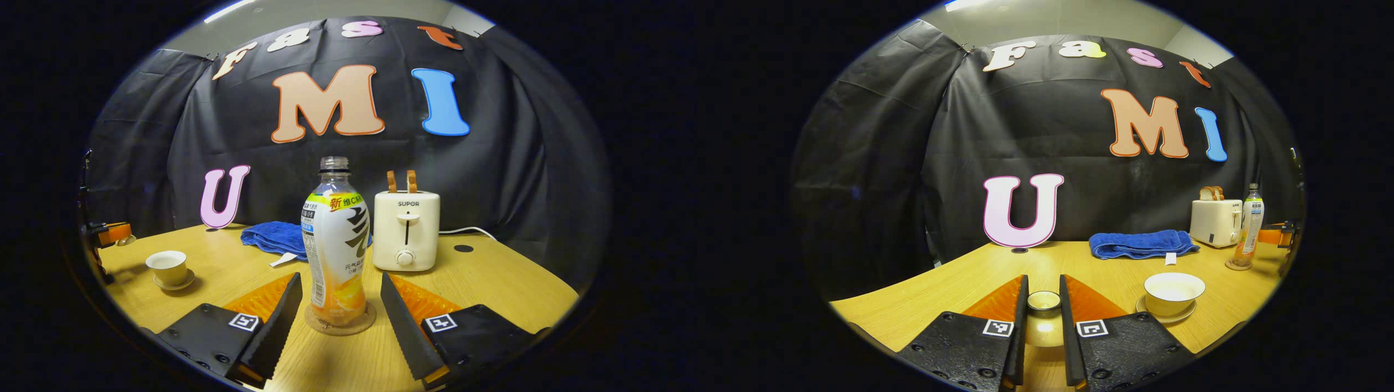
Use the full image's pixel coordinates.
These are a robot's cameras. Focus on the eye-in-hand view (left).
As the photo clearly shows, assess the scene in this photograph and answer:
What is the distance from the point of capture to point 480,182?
466mm

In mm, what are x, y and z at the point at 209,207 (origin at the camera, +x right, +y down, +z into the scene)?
(-677, 60, 680)

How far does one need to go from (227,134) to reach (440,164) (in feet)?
2.85

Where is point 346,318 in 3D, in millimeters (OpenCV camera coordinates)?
(-1, 158, 161)

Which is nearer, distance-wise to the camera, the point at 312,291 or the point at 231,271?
the point at 312,291

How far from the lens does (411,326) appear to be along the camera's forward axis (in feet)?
0.22

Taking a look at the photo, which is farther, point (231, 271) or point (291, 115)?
point (291, 115)

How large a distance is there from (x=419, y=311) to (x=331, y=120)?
60.8cm

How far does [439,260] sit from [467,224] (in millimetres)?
248

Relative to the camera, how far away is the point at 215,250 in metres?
0.40

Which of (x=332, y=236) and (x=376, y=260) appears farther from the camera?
(x=376, y=260)

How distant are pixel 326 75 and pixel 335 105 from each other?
0.16 meters

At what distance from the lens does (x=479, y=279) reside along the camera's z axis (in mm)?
242

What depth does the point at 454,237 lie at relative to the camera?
503 millimetres

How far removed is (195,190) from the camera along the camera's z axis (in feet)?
2.27

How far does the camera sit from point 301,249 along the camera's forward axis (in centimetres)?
41.2

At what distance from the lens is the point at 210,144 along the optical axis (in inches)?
25.97
